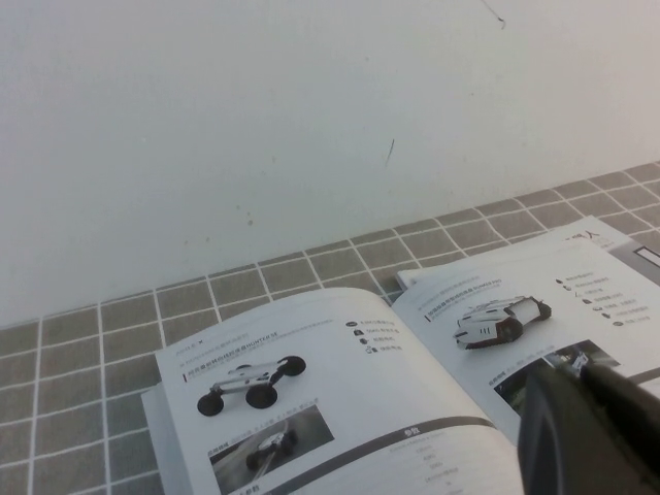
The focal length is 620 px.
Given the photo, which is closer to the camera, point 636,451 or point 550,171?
point 636,451

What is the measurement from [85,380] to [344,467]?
248mm

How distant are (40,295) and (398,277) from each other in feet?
1.07

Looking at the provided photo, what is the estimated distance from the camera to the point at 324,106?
0.56 metres

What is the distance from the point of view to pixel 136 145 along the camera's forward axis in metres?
0.51

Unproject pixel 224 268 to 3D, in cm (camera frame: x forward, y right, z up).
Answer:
(62.3, -10.2, -1.3)

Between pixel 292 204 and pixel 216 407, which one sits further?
pixel 292 204

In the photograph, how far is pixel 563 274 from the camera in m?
0.57

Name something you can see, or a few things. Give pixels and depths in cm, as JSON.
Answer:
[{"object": "book", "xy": [340, 403], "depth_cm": 40.0}]

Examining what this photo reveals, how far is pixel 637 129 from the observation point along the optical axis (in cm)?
74.5

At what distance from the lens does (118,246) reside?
0.56 meters

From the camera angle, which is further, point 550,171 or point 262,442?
point 550,171

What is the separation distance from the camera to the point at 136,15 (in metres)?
0.45

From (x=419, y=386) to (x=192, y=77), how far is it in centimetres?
29.2

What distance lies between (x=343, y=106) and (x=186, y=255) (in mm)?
204

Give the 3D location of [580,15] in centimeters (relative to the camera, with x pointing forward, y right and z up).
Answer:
(61.1, 24.7, 23.3)

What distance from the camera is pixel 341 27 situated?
0.52 m

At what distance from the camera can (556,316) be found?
519 millimetres
